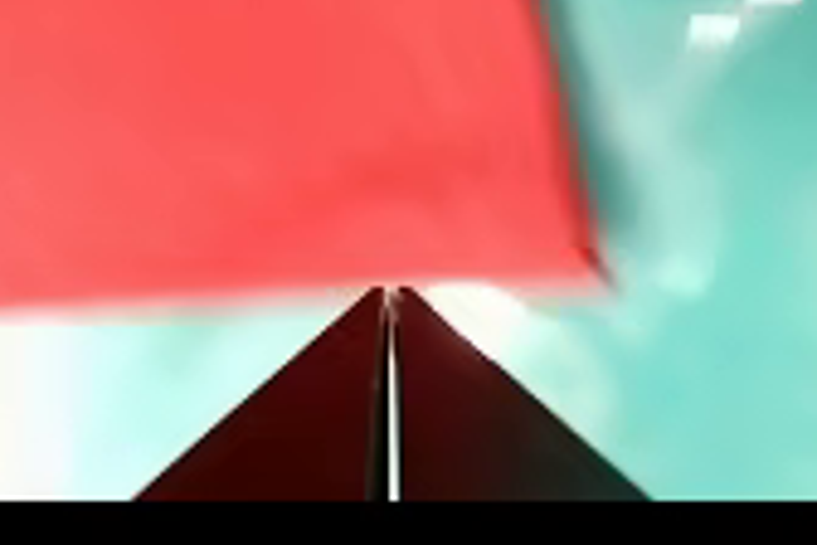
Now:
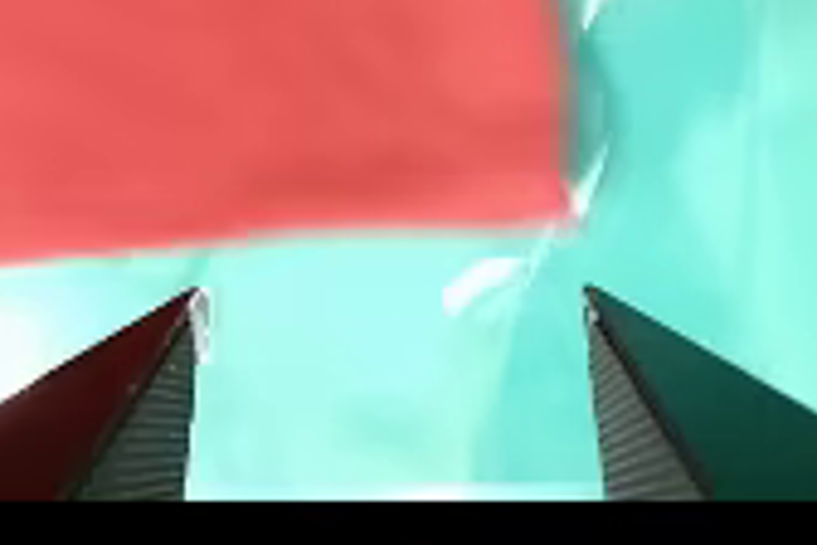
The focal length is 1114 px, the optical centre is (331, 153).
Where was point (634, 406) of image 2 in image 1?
on the gripper
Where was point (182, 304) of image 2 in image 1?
on the gripper
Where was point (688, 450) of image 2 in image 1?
on the gripper
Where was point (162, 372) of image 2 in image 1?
on the gripper
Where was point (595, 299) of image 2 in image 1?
on the gripper
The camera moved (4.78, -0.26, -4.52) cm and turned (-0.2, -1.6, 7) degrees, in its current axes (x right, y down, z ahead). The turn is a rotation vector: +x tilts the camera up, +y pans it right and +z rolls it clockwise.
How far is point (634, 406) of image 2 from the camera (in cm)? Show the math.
In image 1: it moves with the camera, so can't triangulate
Depth ≈ 13.9 cm
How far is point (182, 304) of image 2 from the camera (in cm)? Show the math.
In image 1: it moves with the camera, so can't triangulate
Depth ≈ 16.1 cm
